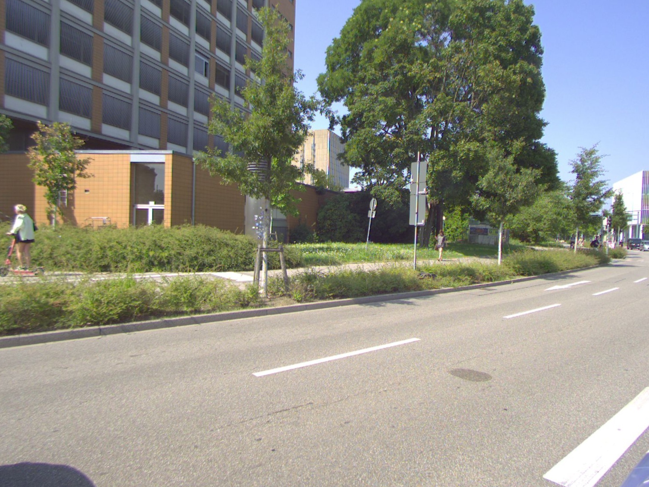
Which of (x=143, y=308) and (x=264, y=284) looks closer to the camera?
(x=143, y=308)

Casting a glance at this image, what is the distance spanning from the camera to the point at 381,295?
10714 millimetres

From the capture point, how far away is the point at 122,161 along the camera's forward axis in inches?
864

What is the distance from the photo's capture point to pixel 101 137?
30852 mm

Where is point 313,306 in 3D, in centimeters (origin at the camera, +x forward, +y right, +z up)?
(921, -24, -131)

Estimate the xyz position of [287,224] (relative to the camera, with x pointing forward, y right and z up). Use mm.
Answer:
(32301, -2830, 1368)

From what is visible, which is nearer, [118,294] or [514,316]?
[118,294]

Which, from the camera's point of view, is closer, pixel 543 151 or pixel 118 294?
pixel 118 294

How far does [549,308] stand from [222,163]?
781cm

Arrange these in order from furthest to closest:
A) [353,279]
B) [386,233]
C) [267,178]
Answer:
[386,233]
[353,279]
[267,178]

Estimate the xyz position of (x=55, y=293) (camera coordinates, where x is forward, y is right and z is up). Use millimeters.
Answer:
(7158, -4546, -808)

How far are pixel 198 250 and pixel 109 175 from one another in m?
11.1

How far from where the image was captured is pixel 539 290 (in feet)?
43.1

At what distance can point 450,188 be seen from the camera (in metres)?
26.4

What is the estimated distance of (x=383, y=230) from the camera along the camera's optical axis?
41.4m

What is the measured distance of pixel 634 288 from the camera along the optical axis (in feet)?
45.4

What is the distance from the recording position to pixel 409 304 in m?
9.87

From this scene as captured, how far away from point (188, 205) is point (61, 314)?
1610cm

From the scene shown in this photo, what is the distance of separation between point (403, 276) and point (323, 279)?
2791 mm

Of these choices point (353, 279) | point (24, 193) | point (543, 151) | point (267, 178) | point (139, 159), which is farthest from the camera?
point (543, 151)

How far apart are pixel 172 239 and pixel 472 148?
17.2 m

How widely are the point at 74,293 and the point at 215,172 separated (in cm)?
352

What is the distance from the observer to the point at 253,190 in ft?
29.7
